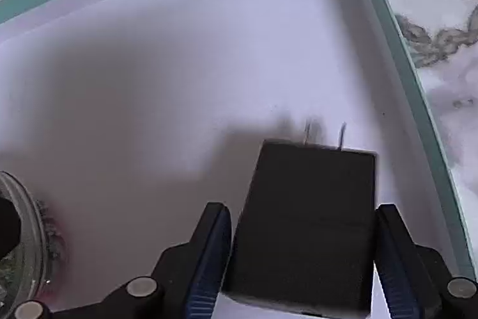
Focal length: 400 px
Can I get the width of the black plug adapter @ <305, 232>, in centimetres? about 3.8 centimetres
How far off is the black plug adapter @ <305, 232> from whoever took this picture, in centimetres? about 10.4 centimetres
